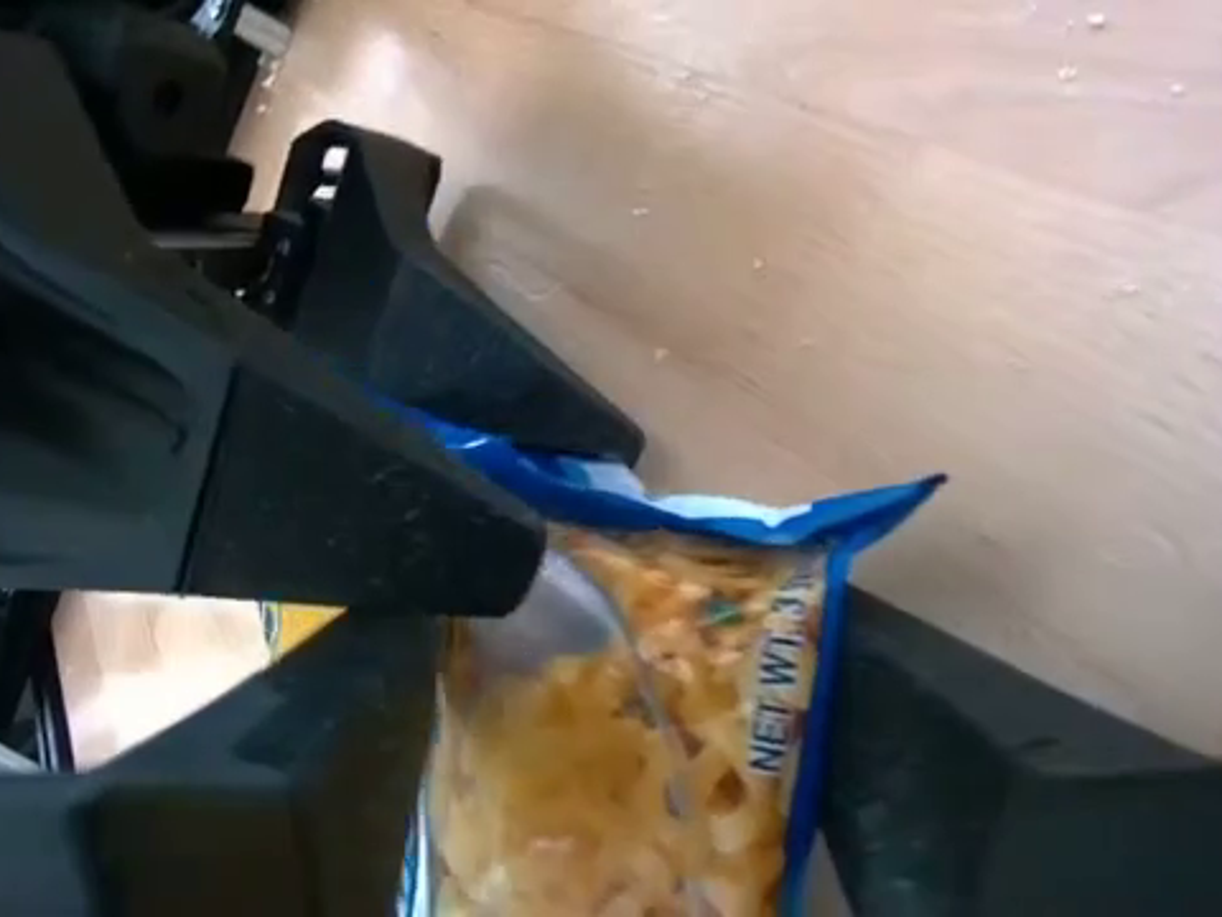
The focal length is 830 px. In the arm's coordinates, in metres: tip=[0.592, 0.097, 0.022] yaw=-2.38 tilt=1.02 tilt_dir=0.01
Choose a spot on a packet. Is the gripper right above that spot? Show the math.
Packet: at (655, 689)
Where the gripper would land: (603, 598)
Offset right in the picture ≈ 0.015 m
Offset up in the picture ≈ -0.012 m
Picture right, in the arm's axes = (cos(yaw), sin(yaw)) = (cos(-2.38), sin(-2.38)) = (-0.724, -0.690)
Picture up, in the arm's axes = (-sin(yaw), cos(yaw)) = (0.690, -0.724)
Move = offset right × picture right + offset up × picture up = 0.015 × (-0.724, -0.690) + (-0.012) × (0.690, -0.724) = (-0.019, -0.002) m
New position = tip + move = (0.592, 0.097) + (-0.019, -0.002) = (0.573, 0.095) m
Distance to move = √((-0.019)² + (-0.002)²) = 0.019 m
Lined up (within 0.02 m)? 0.019 < 0.02, so yes
